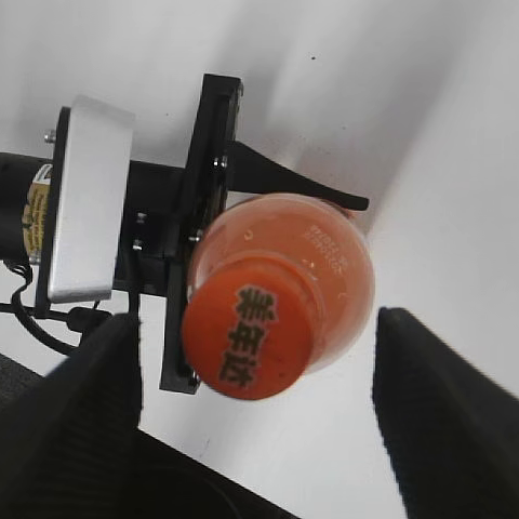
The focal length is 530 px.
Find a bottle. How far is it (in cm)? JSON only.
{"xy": [281, 280], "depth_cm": 11.5}
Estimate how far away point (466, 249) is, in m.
0.333
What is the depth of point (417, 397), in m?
0.094
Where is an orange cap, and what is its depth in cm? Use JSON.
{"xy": [248, 334], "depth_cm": 11.3}
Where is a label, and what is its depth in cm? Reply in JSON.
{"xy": [39, 189], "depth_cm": 25.3}
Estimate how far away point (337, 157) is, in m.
0.344
